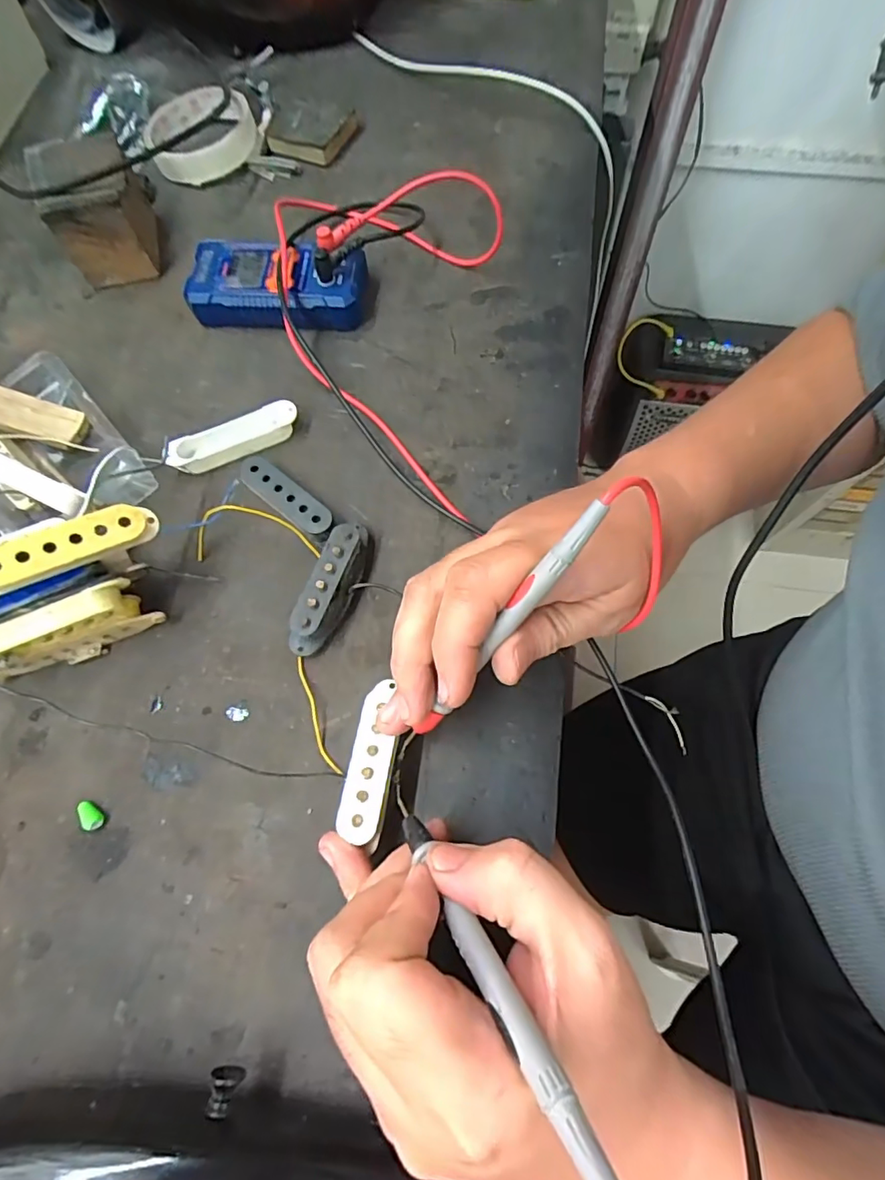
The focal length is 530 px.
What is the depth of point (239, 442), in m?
0.315
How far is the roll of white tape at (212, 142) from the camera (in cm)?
41.6
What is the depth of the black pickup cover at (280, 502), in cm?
30.6
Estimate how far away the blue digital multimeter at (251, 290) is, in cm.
35.3
